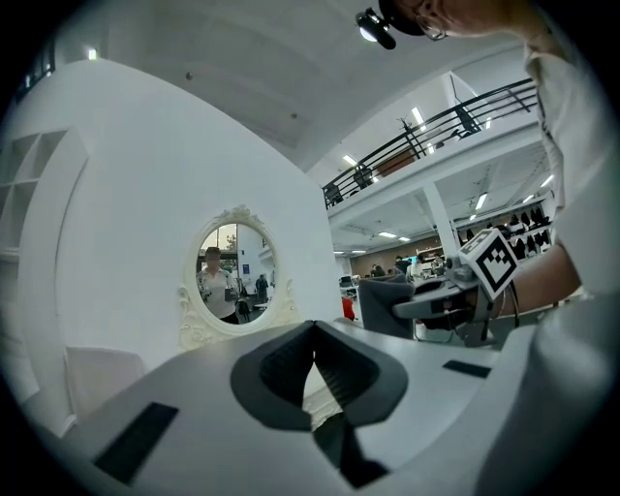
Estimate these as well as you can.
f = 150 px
Between point (405, 290) and point (227, 178), which is at greater depth? Reply in plain English. Answer: Given point (405, 290) and point (227, 178), the farther one from the lens is point (227, 178).
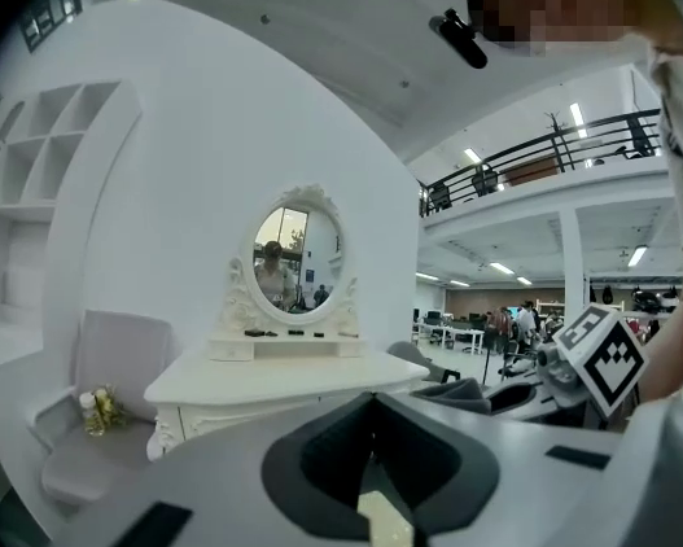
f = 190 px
Between point (421, 231) and point (287, 262), which is at greater depth? Reply in plain English. Answer: Given point (421, 231) and point (287, 262), the farther one from the lens is point (421, 231).
